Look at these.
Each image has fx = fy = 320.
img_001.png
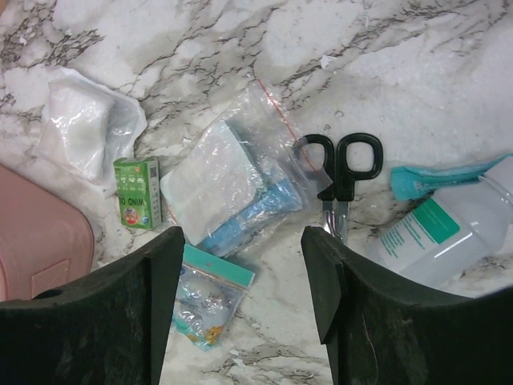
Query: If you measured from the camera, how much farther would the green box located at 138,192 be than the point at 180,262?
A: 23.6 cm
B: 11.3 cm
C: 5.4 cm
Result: B
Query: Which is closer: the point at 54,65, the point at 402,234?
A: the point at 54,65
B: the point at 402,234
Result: B
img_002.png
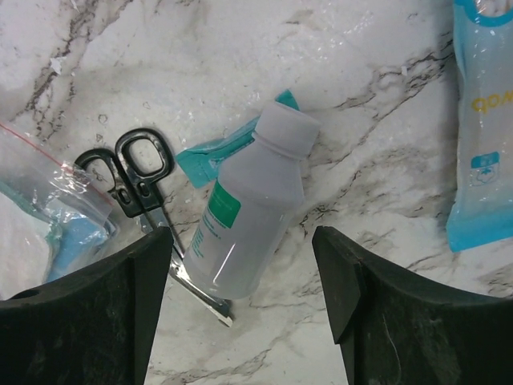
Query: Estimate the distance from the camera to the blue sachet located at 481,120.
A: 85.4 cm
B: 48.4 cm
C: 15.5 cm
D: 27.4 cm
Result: C
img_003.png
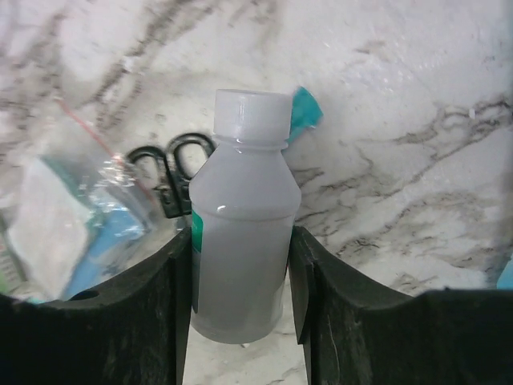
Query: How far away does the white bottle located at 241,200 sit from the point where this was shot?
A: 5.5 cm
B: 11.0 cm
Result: B
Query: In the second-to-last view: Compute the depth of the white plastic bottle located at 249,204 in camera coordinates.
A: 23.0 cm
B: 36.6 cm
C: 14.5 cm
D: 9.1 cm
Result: C
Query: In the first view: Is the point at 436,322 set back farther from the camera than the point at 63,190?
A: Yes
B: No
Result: B
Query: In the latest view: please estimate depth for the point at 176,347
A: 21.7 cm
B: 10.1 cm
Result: B
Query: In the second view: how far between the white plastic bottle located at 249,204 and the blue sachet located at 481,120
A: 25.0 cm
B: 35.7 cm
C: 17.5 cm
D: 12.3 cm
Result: D
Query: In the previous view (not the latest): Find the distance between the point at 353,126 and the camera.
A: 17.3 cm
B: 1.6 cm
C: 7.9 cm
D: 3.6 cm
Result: A
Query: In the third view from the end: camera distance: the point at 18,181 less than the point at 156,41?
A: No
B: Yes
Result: A
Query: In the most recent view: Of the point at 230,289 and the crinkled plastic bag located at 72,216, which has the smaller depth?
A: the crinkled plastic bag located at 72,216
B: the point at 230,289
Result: B
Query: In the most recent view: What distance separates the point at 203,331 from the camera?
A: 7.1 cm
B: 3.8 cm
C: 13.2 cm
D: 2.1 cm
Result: C
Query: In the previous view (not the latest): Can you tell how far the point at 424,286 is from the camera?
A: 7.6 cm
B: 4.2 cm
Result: A
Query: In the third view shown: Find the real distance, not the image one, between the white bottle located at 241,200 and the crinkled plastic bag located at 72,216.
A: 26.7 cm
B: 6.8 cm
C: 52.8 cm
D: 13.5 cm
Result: D
